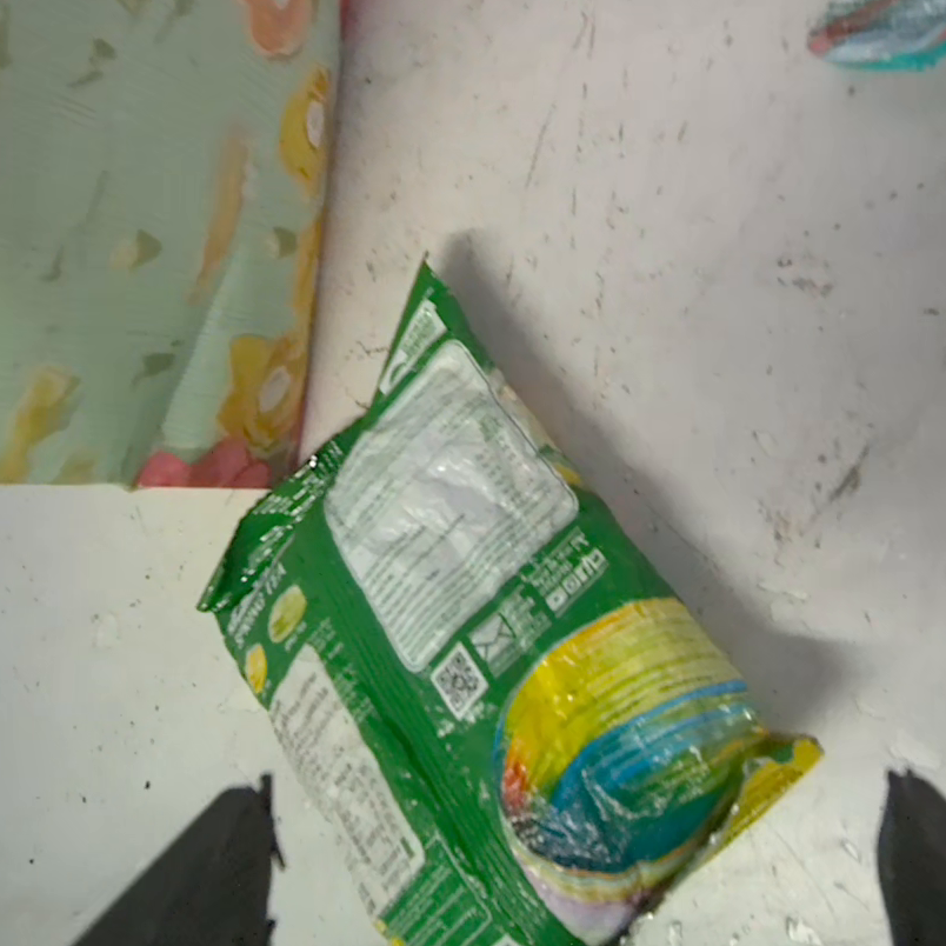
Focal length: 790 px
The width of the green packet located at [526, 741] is 14.5 cm.
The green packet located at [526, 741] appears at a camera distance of 17.3 cm.
